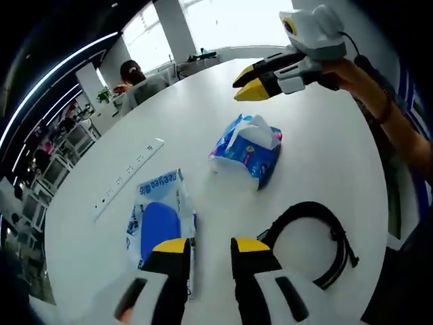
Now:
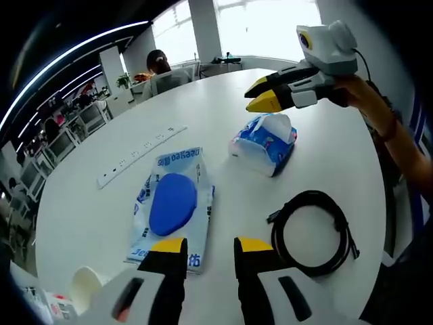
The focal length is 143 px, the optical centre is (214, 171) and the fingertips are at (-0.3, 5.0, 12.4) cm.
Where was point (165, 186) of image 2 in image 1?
[150, 216]
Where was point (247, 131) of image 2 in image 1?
[223, 147]
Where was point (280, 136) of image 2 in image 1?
[261, 143]
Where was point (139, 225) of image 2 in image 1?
[134, 258]
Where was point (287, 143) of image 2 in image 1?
[271, 148]
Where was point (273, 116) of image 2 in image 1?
[251, 122]
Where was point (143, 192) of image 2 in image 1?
[131, 224]
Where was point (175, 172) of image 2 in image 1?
[157, 201]
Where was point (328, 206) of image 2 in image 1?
[323, 216]
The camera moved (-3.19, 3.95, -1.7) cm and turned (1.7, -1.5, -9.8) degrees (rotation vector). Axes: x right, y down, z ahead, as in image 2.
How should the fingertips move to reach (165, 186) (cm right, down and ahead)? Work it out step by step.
Match in image 1: (150, 216)
Lens distortion: too large to triangulate
Depth by eye: about 23.1 cm
Right of the camera: about -8.2 cm
Down from the camera: about 2.5 cm
Offset = (right, down, depth) - fingertips = (-8.2, 2.5, 23.1) - (-0.3, 5.0, 12.4) = (-7.9, -2.5, 10.7) cm
Would closing now pinch that exact spot? no
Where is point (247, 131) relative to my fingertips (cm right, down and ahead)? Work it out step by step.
Match in image 1: (223, 147)
Lens distortion: too large to triangulate
Depth by eye: about 23.5 cm
Right of the camera: about 5.8 cm
Down from the camera: about -6.9 cm
Offset = (right, down, depth) - fingertips = (5.8, -6.9, 23.5) - (-0.3, 5.0, 12.4) = (6.1, -11.9, 11.1) cm
Would closing now pinch that exact spot? no
